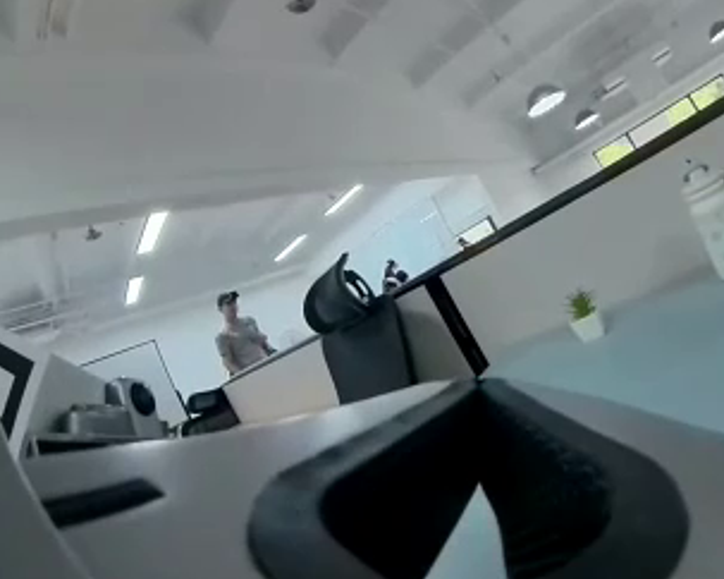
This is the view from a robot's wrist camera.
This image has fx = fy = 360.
distance from camera to the spot at (292, 144), in feet? Just the number. 10.2
Is the spot at (359, 317) nearer to the camera than the spot at (553, 135), or the other way round? spot at (359, 317)
Of the spot at (464, 269) and the spot at (686, 37), which sits deeper in the scene? spot at (686, 37)
depth from camera for the spot at (240, 161)
Answer in feet. Just the number. 9.1
What's the spatial distance between the spot at (464, 269) and the spot at (553, 135), in feet? Just the number. 18.0
What's the z-distance of the spot at (221, 118) from the camera, in feet? Just the number. 8.9
